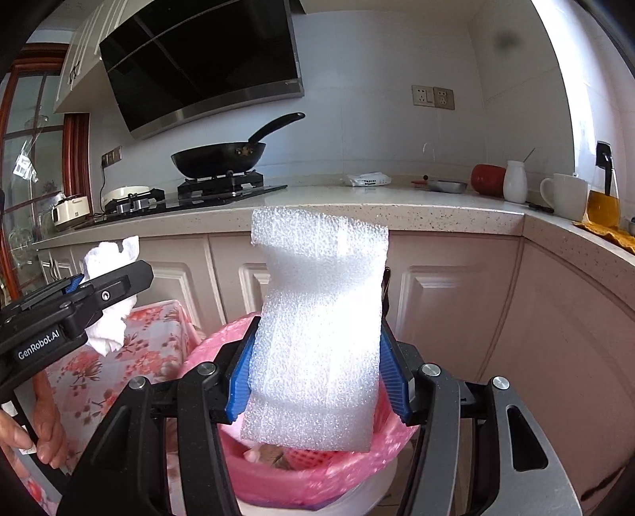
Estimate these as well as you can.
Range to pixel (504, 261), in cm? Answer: roughly 34.9 cm
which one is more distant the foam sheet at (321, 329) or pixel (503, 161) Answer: pixel (503, 161)
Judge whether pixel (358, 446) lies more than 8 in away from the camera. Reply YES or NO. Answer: NO
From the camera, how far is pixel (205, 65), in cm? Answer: roughly 62.1 cm
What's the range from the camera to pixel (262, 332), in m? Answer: roughly 0.094 m
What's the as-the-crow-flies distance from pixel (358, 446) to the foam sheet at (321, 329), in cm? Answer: roughly 5.3 cm
